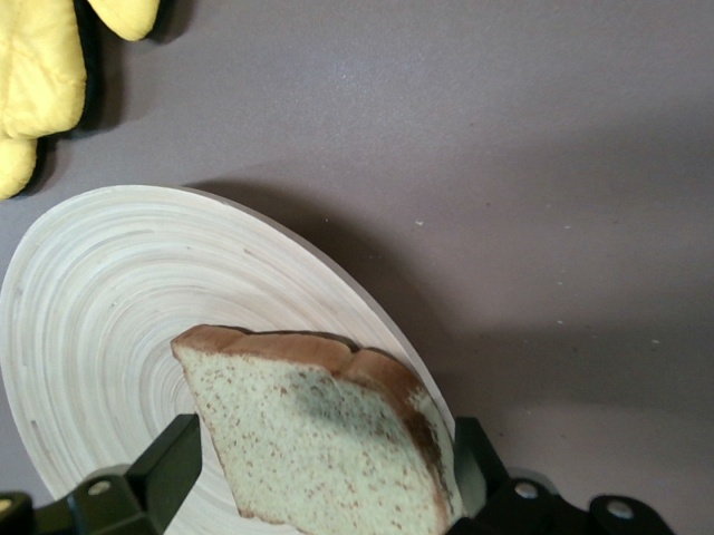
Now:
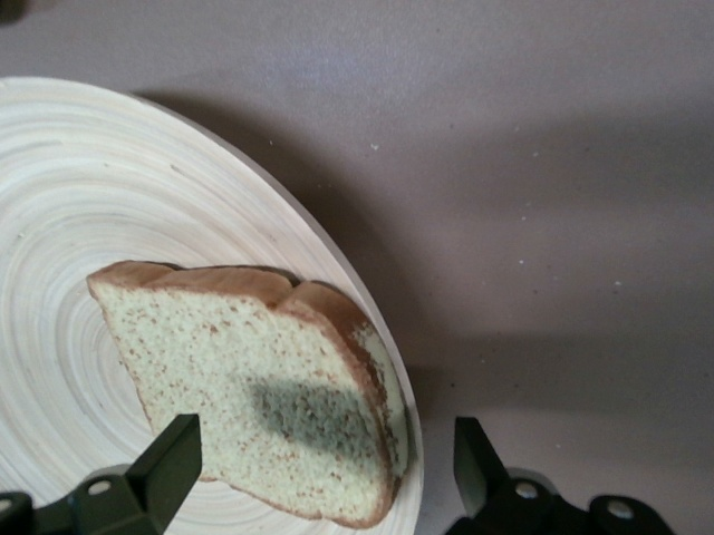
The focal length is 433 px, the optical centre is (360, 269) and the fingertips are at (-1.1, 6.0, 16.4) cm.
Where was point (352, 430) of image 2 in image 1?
[410, 483]
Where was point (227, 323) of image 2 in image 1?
[295, 386]
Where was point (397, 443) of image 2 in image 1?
[452, 496]
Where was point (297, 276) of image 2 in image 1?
[355, 343]
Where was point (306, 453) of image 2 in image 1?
[368, 502]
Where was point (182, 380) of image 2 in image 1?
[254, 433]
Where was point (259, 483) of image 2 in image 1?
[324, 527]
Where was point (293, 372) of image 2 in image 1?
[356, 431]
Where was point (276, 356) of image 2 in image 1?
[340, 416]
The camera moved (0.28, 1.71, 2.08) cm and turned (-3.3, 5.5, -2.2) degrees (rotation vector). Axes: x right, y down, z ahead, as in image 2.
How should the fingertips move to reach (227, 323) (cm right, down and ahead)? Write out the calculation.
Match in image 1: (295, 386)
Lens distortion: small
Corrected for the turn = (295, 386) rotated by (3.3, -5.5, 2.2) degrees = (249, 358)
Disparity in y = 358 − 323 = 35 px
Pixels from centre = 358 − 269 = 89 px
Depth = (focal length × move down − pixels from centre × move ahead) ÷ disparity = (433 × 1.71 − 89 × 2.08) ÷ 35 = (740.43 − 185.12) ÷ 35 = 555.31 ÷ 35 = 15.9 cm
Right of the camera = (x − centre x) × depth ÷ focal length = (227 − 360) × 15.9 ÷ 433 = -4.9 cm
Down from the camera = (y − centre y) × depth ÷ focal length = (323 − 269) × 15.9 ÷ 433 = 2.0 cm
From the fingertips = (right, down, depth) − fingertips = (-4.9, 2.0, 15.9) − (-1.1, 6.0, 16.4) = (-3.8, -4.0, -0.5) cm
Between the fingers? no
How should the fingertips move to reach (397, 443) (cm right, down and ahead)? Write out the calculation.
Match in image 1: (452, 496)
Lens distortion: small
Corrected for the turn = (452, 496) rotated by (3.3, -5.5, 2.2) degrees = (399, 465)
Disparity in y = 465 − 443 = 22 px
Pixels from centre = 465 − 269 = 196 px
Depth = (focal length × move down − pixels from centre × move ahead) ÷ disparity = (433 × 1.71 − 196 × 2.08) ÷ 22 = (740.43 − 407.68) ÷ 22 = 332.75 ÷ 22 = 15.1 cm
Right of the camera = (x − centre x) × depth ÷ focal length = (397 − 360) × 15.1 ÷ 433 = 1.3 cm
Down from the camera = (y − centre y) × depth ÷ focal length = (443 − 269) × 15.1 ÷ 433 = 6.1 cm
From the fingertips = (right, down, depth) − fingertips = (1.3, 6.1, 15.1) − (-1.1, 6.0, 16.4) = (2.4, 0.1, -1.3) cm
Between the fingers? maybe
